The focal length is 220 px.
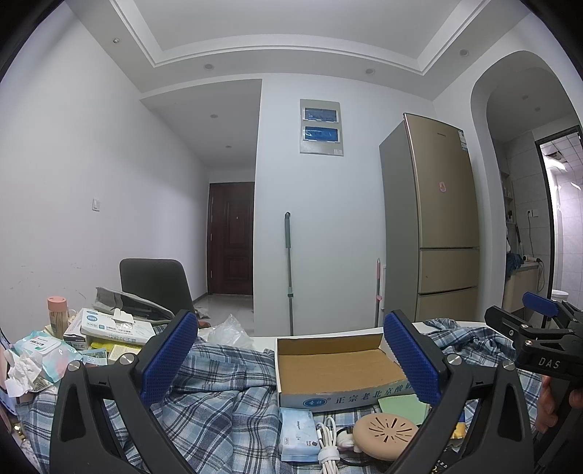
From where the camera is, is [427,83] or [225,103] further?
[225,103]

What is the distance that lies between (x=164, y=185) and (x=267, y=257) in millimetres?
1861

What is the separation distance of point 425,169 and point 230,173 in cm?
376.3

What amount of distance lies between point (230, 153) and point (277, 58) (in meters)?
2.195

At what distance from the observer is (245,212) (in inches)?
162.22

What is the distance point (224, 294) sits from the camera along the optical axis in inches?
161.18

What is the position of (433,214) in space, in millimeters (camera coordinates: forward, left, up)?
(1056, -789, 177)

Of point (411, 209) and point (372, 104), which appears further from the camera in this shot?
point (372, 104)

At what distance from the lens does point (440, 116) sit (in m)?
1.564

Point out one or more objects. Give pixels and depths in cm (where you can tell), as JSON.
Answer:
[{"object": "open cardboard box", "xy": [335, 361], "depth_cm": 39.6}, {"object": "pale blue tissue pack", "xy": [297, 428], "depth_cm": 19.0}, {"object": "white cable", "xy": [328, 441]}]

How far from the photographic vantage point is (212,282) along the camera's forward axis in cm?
409.2

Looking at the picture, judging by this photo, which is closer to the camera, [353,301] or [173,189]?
[353,301]

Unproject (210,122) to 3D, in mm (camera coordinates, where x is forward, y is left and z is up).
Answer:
(2318, 990, 1516)

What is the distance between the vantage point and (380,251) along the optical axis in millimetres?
1544

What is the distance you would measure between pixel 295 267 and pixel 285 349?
110.1cm

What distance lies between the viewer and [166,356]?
0.076 meters

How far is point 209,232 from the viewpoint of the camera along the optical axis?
4110mm

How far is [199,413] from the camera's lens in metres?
0.208
